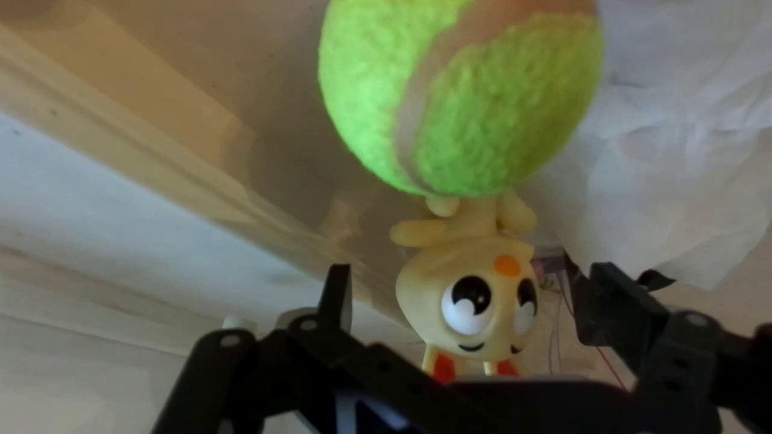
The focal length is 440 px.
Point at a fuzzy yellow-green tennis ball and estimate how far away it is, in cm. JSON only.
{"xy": [459, 77], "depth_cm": 7.7}
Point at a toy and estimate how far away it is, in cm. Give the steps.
Position in the image: (467, 290)
Opposite edges: (396, 293), (536, 280)
Span in pixels = √((536 - 396)² + (293 - 280)²) = 141 px
Physical span ≈ 5.5 cm
Distance = focal length · physical span / span in pixels = 440 · 5.5 / 141 = 17.2 cm
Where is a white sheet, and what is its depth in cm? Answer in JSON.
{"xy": [649, 198], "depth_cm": 16.3}
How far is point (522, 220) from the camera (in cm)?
19.6
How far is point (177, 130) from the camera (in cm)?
17.6
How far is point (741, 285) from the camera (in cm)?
34.1
